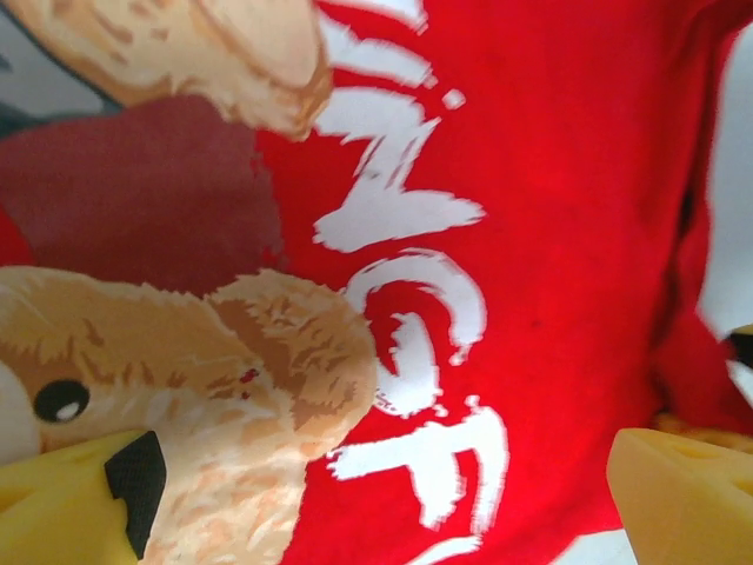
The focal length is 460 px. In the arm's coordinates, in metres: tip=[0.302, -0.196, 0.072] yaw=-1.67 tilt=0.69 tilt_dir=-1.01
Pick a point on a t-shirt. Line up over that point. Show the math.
T-shirt: at (492, 187)
Going straight down, the gripper lands at: (315, 410)
Gap right in the image ≈ 0.059 m
Gap up in the image ≈ 0.062 m
Image right, in the arm's axes = (cos(yaw), sin(yaw)) = (cos(-1.67), sin(-1.67)) = (-0.099, -0.995)
Image up, in the arm's axes = (-sin(yaw), cos(yaw)) = (0.995, -0.099)
Move = gap right * image right + gap up * image up = 0.059 * (-0.099, -0.995) + 0.062 * (0.995, -0.099) = (0.056, -0.065) m
New position = tip + move = (0.302, -0.196) + (0.056, -0.065) = (0.358, -0.261) m
Distance to move = sqrt(0.056^2 + (-0.065)^2) = 0.086 m
Lined up before moving (within 0.02 m)? 0.086 >= 0.02, so no
